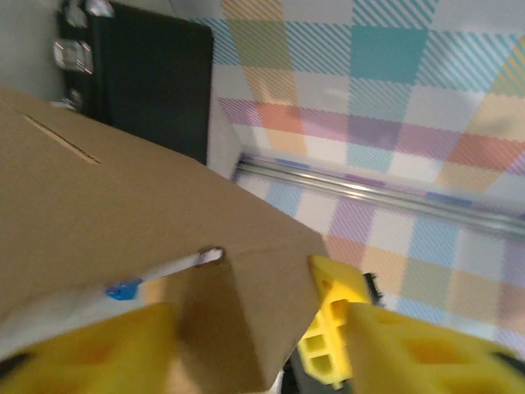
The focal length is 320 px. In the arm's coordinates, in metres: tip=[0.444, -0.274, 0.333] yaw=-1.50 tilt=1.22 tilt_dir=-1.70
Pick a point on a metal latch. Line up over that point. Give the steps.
Metal latch: pixel (74, 57)
Where the gripper would land: (260, 320)
Gap right in the picture ≈ 0.192 m (measured in the arm's xy plane; from this camera angle, the point appears left of the landing spot)
Gap up in the picture ≈ 0.010 m
Picture right, in the arm's axes = (cos(yaw), sin(yaw)) = (cos(-1.50), sin(-1.50)) = (0.071, -0.997)
Picture up, in the arm's axes = (-sin(yaw), cos(yaw)) = (0.997, 0.071)
Move = gap right × picture right + gap up × picture up = 0.192 × (0.071, -0.997) + 0.010 × (0.997, 0.071) = (0.024, -0.191) m
Goal = tip + move = (0.444, -0.274) + (0.024, -0.191) = (0.468, -0.465) m
Distance to move = √(0.024² + (-0.191)²) = 0.193 m
Lined up before moving (within 0.02 m)? 0.193 ≥ 0.02, so no
